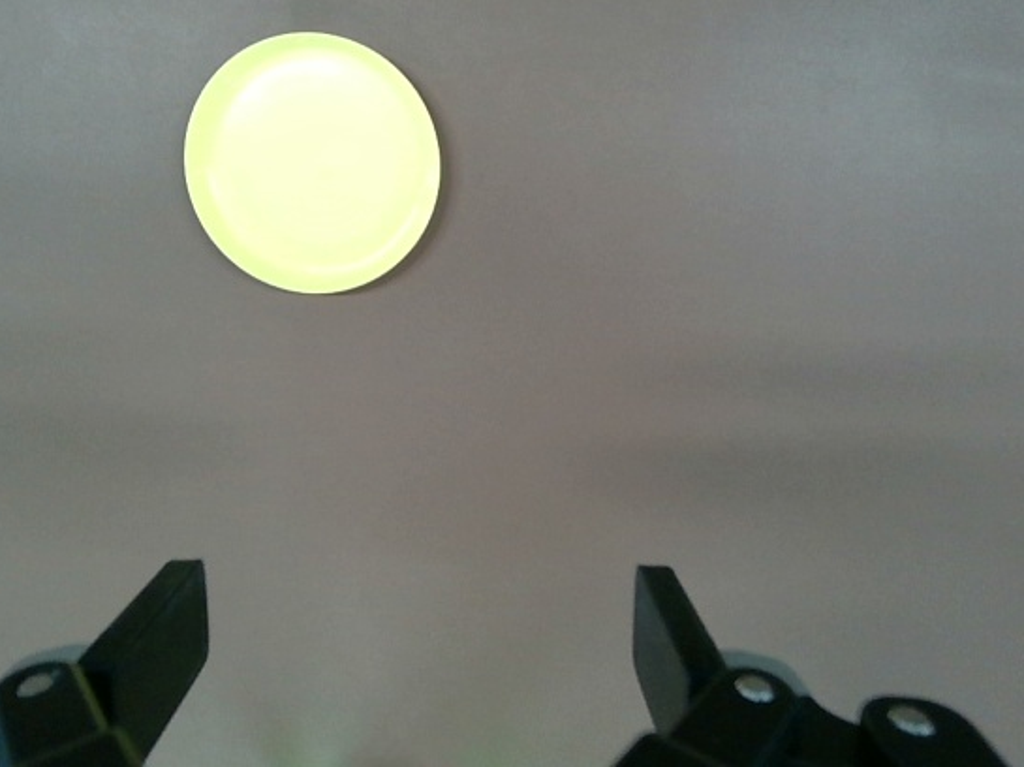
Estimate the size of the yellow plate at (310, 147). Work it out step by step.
True size ≈ 18.5 cm
Edges: (311, 32), (311, 292)
Size in the image = 292 - 32 = 260 px
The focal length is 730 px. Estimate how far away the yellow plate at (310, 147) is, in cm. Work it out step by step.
Depth = focal length * true size / size in the image = 730 * 18.5 / 260 = 51.9 cm
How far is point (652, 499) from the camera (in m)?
0.587
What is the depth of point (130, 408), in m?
0.577
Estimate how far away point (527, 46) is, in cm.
52.1
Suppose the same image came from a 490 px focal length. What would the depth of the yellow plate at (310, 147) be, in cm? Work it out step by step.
Depth = focal length * true size / size in the image = 490 * 18.5 / 260 = 34.9 cm
